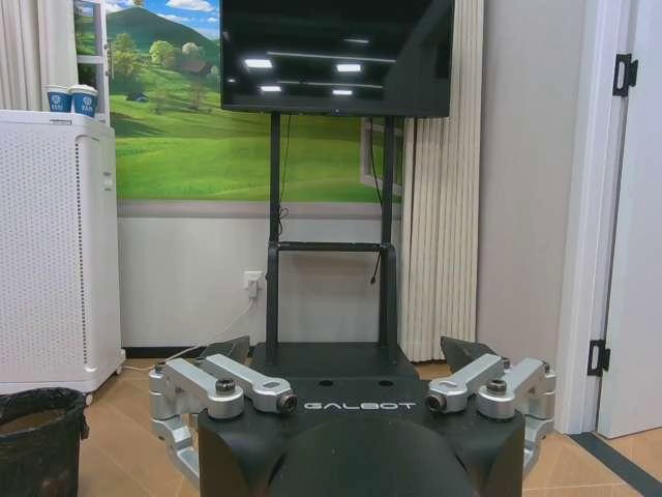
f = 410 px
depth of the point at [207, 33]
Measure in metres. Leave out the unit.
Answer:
1.830
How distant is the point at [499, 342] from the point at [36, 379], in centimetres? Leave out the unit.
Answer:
186.1
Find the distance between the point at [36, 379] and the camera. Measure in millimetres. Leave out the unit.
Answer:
1467
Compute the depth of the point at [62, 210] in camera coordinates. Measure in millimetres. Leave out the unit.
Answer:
1407
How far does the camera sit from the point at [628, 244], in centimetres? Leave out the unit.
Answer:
128.7
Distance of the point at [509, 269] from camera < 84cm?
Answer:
no
